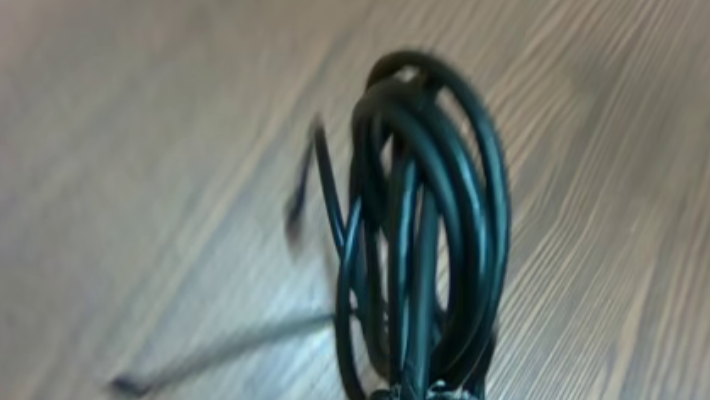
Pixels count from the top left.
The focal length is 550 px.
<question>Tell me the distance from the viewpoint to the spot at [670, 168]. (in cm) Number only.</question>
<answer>38.8</answer>
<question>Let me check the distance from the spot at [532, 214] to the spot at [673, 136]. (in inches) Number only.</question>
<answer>5.4</answer>
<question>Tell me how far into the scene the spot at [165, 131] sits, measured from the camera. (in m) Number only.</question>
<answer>0.398</answer>
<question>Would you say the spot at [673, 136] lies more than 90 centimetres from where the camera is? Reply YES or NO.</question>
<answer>NO.</answer>
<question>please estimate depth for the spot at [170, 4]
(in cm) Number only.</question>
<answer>44.4</answer>
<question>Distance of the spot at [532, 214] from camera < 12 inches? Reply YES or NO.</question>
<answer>NO.</answer>
